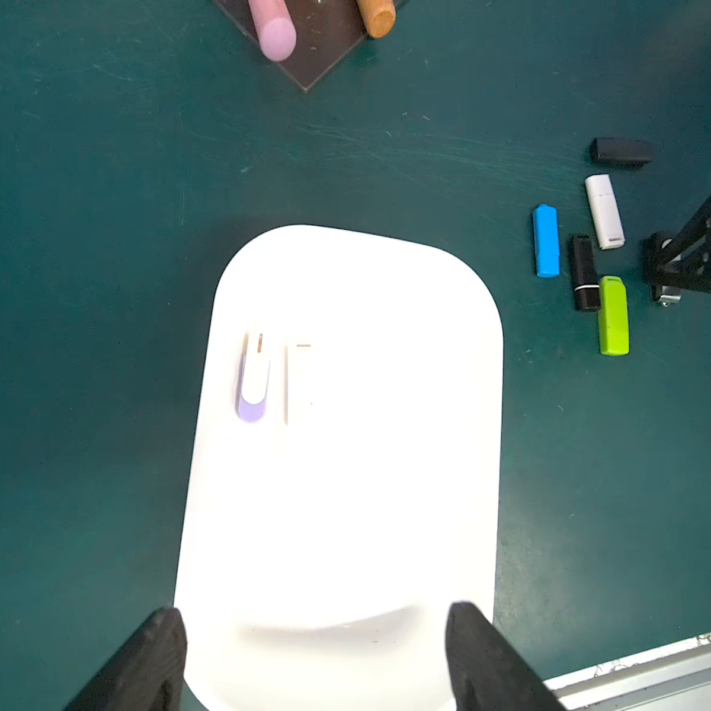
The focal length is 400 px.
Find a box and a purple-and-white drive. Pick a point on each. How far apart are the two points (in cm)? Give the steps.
Box: at (340, 522), depth ≈ 26.6 cm
Purple-and-white drive: at (252, 380), depth ≈ 25.9 cm
Offset in the image plane ≈ 10.6 cm
Depth offset = 26.6 - 25.9 = 0.7 cm
Straight-line distance = sqrt(offset in the image plane^2 + depth offset^2) = sqrt(10.6^2 + 0.7^2) = 10.6 cm
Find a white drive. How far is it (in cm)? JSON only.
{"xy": [302, 380], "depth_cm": 27.1}
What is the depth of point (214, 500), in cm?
21.8
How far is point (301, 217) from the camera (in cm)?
28.7
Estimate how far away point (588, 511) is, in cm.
29.1
